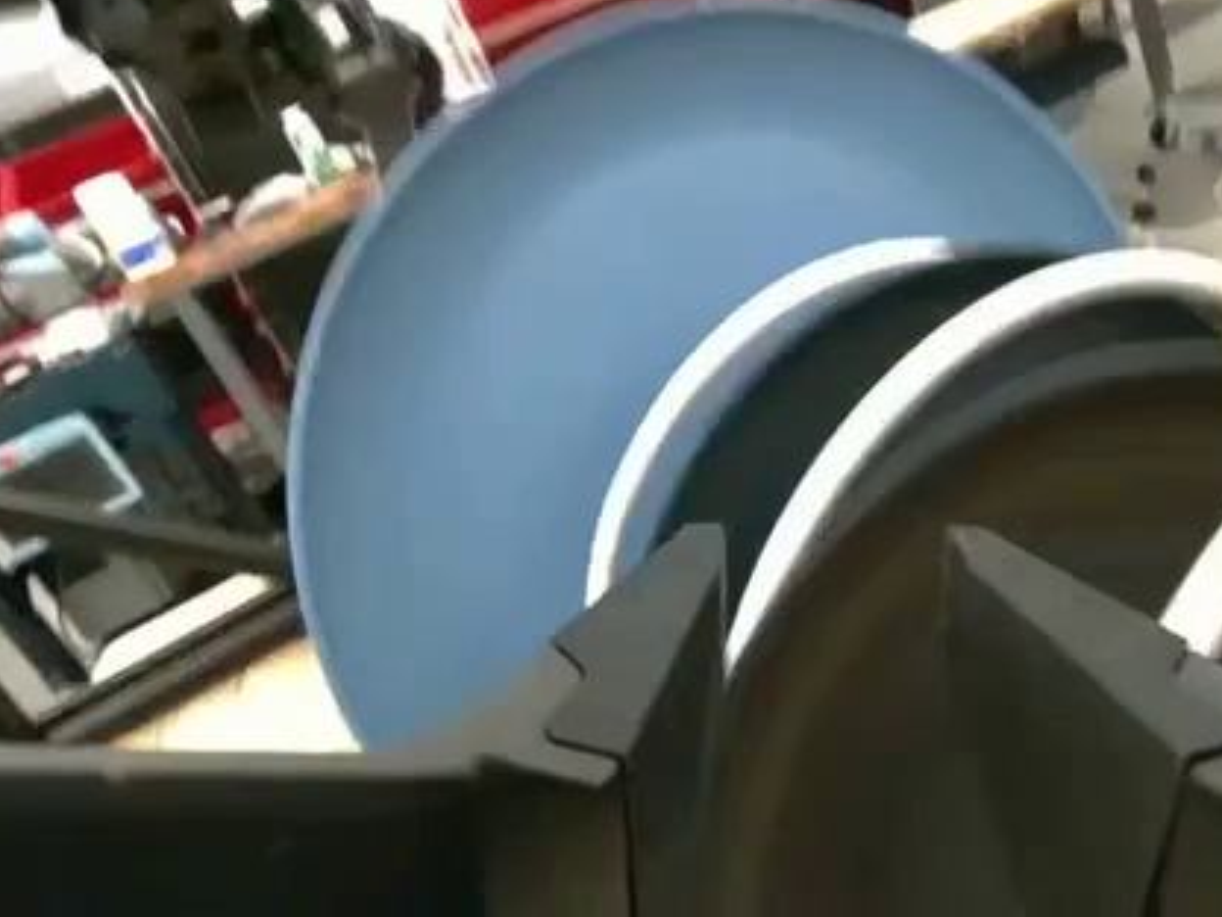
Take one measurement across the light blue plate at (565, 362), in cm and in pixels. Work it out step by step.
Physical size ≈ 22.3 cm
Edges: (292, 524), (949, 60)
Size in pixels = √((949 − 292)² + (524 − 60)²) = 804 px
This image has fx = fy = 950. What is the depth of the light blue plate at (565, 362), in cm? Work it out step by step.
Distance = focal length × physical size ÷ size in pixels = 950 × 22.3 ÷ 804 = 26.3 cm
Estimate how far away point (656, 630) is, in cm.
7.4
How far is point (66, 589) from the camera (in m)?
2.23
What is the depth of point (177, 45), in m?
0.41
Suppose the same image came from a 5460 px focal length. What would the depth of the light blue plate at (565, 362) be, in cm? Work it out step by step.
Distance = focal length × physical size ÷ size in pixels = 5460 × 22.3 ÷ 804 = 151.4 cm
